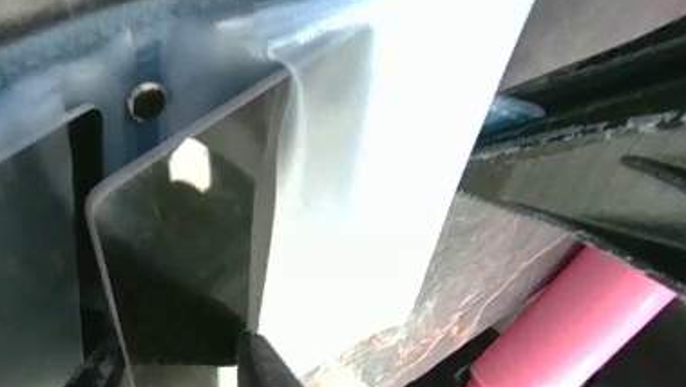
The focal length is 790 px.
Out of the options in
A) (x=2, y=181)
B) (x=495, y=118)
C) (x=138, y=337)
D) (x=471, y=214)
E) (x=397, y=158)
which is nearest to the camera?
(x=2, y=181)

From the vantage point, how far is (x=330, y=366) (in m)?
0.22

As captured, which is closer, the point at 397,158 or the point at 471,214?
the point at 397,158

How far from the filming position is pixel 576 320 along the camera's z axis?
29.7 centimetres

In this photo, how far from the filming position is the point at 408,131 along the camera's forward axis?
145mm

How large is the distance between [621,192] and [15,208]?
0.12 meters

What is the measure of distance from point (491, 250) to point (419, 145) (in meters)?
0.11

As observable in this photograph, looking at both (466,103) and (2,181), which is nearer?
(2,181)

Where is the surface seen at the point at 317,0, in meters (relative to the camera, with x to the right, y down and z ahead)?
(-0.004, -0.028, 0.118)

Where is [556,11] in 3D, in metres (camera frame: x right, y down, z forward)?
(0.046, -0.040, 0.191)

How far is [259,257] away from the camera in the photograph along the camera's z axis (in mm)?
135

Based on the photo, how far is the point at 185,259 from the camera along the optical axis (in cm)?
12.0

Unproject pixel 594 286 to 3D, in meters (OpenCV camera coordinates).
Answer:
(0.087, 0.034, 0.297)

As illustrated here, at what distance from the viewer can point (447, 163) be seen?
159 mm

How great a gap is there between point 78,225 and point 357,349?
0.13m

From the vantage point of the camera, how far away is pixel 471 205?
22.0 centimetres

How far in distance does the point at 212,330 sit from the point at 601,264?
7.73 inches

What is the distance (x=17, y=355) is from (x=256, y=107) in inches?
2.10

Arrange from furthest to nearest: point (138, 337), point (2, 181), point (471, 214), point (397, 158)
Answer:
point (471, 214), point (397, 158), point (138, 337), point (2, 181)

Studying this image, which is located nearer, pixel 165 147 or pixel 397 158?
pixel 165 147

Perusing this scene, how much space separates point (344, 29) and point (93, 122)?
40 millimetres

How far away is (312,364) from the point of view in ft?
0.58

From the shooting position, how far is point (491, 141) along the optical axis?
0.17 metres
